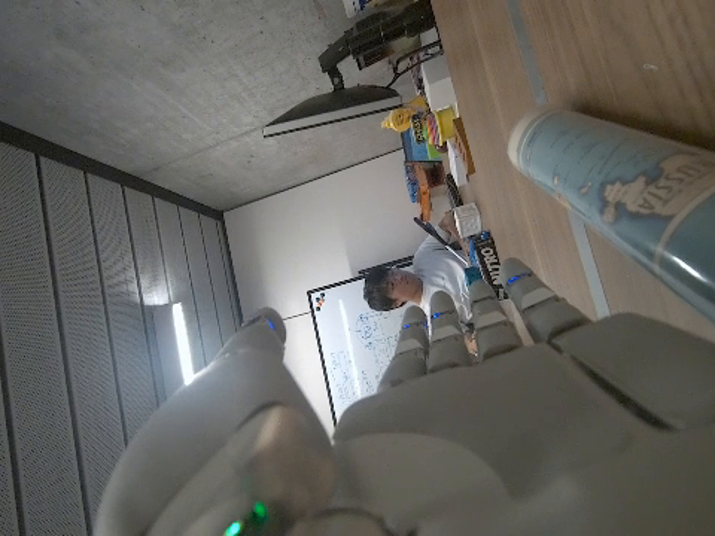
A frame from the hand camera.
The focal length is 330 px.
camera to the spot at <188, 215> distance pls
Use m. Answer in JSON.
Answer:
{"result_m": 2.21}
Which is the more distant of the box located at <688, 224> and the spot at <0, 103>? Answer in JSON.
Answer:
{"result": "spot at <0, 103>"}
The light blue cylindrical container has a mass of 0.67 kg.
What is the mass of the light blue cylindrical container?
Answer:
0.67 kg
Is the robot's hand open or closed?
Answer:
The hand is open, with its fingers extended.
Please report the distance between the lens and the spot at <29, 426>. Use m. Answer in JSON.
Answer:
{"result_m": 1.11}
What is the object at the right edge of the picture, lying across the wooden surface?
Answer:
A light blue cylindrical container with printed lettering
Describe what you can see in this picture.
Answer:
A pale robotic hand reaches out over a wooden table in a room with a concrete surface and a whiteboard, and the view is turned on its side. A dark-haired person in a white top is at the far side of the table. Various items, including a yellow bottle, are spread along the tabletop, with a monitor nearby.
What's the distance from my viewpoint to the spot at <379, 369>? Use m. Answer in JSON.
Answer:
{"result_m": 1.98}
